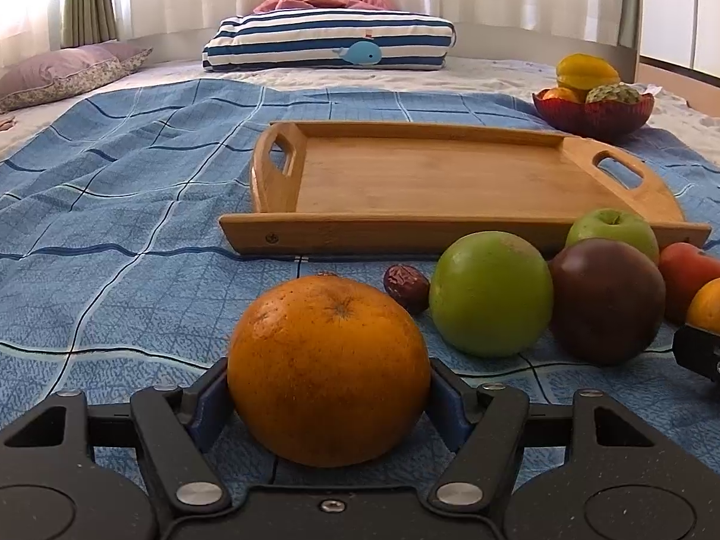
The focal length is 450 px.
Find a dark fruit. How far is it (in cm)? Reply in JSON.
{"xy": [609, 289], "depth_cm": 16.7}
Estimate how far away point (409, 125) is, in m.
0.470
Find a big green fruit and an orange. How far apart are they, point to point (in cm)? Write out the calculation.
Big green fruit: at (490, 283), depth ≈ 17.6 cm
Orange: at (329, 364), depth ≈ 11.2 cm
Gap in the image plane ≈ 6.8 cm
Depth gap = 17.6 - 11.2 = 6.4 cm
Straight-line distance = sqrt(gap in the image plane^2 + depth gap^2) = sqrt(6.8^2 + 6.4^2) = 9.3 cm
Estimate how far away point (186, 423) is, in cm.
9.3
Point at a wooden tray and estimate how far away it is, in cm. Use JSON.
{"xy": [355, 187], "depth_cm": 35.2}
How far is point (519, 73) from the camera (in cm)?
121.0
